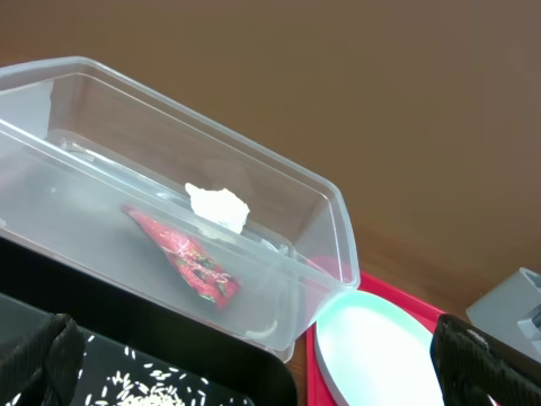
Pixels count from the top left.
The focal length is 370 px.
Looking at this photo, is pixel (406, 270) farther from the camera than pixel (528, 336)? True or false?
true
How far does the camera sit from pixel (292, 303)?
28.2 cm
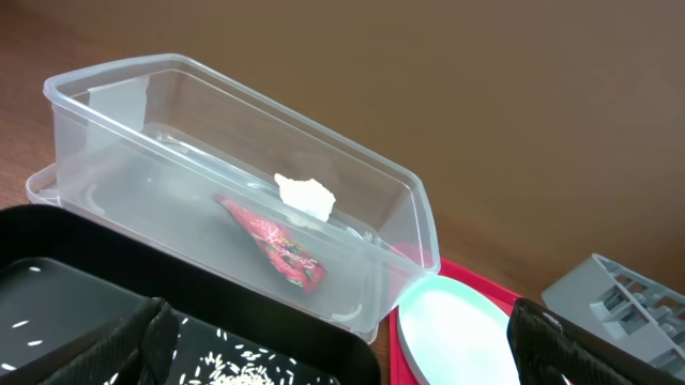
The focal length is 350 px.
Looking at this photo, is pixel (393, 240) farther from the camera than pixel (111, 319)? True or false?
true
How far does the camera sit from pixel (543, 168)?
61.3 cm
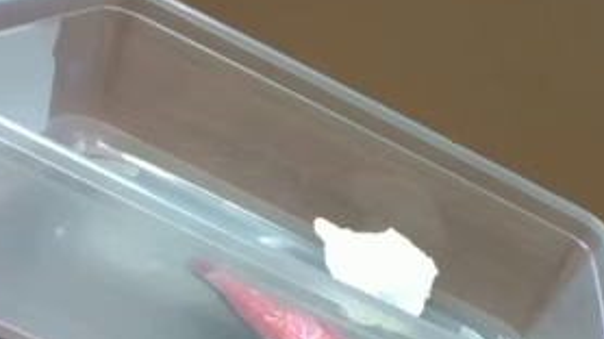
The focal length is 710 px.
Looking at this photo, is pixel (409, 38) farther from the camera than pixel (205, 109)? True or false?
true
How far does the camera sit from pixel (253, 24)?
61.5 cm
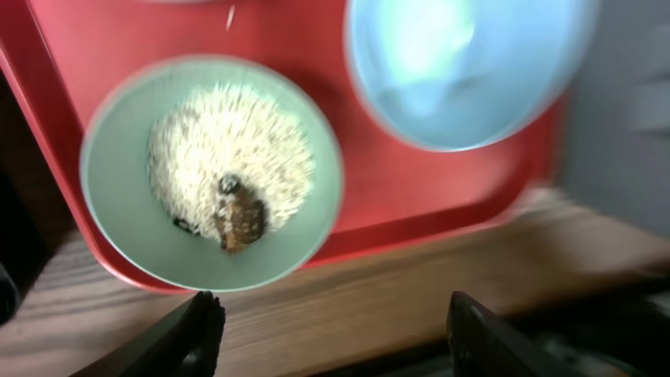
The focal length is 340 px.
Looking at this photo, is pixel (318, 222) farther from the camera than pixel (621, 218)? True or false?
false
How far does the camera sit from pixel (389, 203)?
23.7 cm
